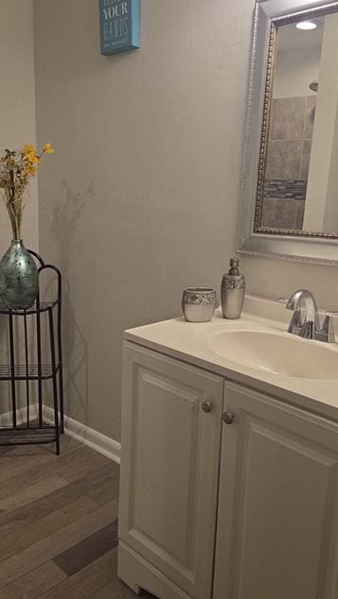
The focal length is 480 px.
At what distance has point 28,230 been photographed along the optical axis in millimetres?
2395

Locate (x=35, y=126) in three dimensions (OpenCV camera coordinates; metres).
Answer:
(-0.65, -0.84, 2.34)

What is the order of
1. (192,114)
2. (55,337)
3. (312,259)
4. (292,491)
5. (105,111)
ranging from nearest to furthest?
1. (292,491)
2. (312,259)
3. (192,114)
4. (105,111)
5. (55,337)

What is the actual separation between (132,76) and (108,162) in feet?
1.14

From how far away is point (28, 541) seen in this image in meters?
1.68

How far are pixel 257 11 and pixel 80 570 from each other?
72.3 inches

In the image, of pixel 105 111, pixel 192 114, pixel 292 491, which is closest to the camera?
pixel 292 491

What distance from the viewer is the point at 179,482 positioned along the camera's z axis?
1.27 meters

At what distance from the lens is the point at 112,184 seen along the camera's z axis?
2002 millimetres

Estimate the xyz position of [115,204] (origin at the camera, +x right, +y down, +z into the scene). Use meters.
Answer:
(-0.22, -0.40, 2.00)

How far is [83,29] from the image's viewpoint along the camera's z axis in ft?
6.64

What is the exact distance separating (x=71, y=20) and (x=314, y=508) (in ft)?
6.86

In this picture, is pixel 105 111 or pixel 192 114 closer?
pixel 192 114

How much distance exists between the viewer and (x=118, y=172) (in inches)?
77.4

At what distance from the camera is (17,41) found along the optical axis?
2.22 m

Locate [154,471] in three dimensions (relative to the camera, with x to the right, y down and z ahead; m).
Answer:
(-0.04, 0.48, 1.34)

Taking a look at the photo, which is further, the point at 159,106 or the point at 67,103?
the point at 67,103

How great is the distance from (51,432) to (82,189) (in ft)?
4.02

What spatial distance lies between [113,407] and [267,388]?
4.16ft

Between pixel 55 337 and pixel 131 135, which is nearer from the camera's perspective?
pixel 131 135

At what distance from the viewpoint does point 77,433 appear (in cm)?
240

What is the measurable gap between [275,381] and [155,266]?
37.7 inches

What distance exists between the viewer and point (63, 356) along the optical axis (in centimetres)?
242
